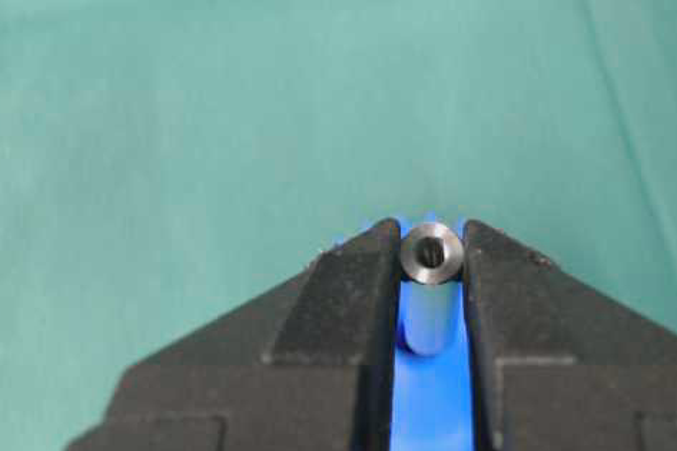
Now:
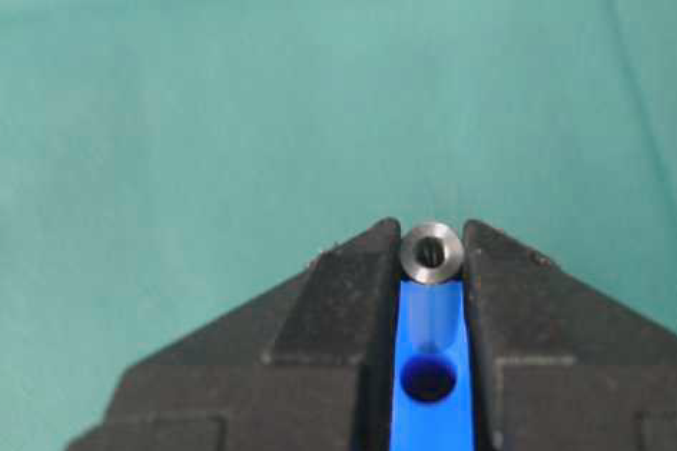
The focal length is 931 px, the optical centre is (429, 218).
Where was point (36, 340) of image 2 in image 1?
[50, 322]
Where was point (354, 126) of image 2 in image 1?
[348, 124]
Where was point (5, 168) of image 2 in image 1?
[20, 162]
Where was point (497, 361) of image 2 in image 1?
on the gripper
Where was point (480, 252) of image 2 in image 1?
on the gripper
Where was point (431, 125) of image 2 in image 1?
[421, 123]
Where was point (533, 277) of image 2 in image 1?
on the gripper
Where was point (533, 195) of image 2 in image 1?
[515, 188]
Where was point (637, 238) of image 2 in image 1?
[612, 228]
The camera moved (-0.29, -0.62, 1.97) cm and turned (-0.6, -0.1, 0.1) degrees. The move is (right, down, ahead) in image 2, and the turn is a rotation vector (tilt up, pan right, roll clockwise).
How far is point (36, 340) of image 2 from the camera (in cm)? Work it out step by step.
Same point in image 1: (50, 322)
Lens distortion: small
With the camera's turn undone = (50, 322) rotated by (0.6, 0.1, -0.1) degrees = (52, 313)
Shift in y = 313 - 340 = -27 px
Pixels from centre = 313 - 218 = 95 px
Depth = (focal length × move down - pixels from centre × move ahead) / shift = (931 × (-0.62) - 95 × 1.97) / (-27) = (-577.22 - 187.15) / (-27) = -764.37 / (-27) = 28.3 cm
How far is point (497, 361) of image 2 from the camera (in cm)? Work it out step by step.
Same point in image 1: it moves with the camera, so can't triangulate
Depth ≈ 10.7 cm
